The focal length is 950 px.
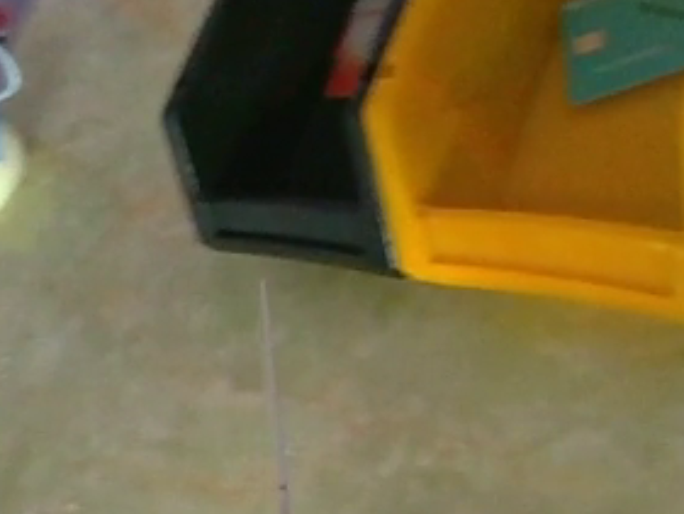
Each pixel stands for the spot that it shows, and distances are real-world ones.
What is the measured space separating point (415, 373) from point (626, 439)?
3.50 inches

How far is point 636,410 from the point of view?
12.41 inches

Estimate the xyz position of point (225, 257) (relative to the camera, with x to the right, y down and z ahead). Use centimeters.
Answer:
(-5.9, 0.0, 47.2)

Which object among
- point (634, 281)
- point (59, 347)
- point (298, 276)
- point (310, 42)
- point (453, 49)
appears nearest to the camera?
point (634, 281)

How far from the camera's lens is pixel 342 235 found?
0.376 m

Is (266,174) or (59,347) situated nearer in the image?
(266,174)

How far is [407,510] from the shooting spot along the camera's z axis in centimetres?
34.9

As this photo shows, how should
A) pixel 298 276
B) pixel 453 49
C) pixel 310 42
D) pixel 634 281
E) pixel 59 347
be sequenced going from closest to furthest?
pixel 634 281 < pixel 453 49 < pixel 298 276 < pixel 310 42 < pixel 59 347

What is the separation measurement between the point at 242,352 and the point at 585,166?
173 millimetres

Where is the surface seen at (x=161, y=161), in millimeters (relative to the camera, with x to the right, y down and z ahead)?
(-105, -55, 543)

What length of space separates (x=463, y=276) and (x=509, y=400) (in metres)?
0.048

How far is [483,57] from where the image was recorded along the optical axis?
364mm

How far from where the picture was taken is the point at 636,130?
0.356 metres

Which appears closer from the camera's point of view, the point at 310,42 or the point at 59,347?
the point at 310,42

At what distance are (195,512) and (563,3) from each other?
0.869ft

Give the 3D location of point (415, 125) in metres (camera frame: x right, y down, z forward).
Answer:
(0.025, -0.046, 0.341)

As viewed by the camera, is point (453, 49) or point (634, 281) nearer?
point (634, 281)

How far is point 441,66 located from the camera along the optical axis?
347 mm

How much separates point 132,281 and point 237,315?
0.091m

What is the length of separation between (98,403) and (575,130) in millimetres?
272

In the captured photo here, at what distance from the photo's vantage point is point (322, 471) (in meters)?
0.379

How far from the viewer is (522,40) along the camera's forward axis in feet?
1.248

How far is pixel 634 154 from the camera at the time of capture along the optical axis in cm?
35.2
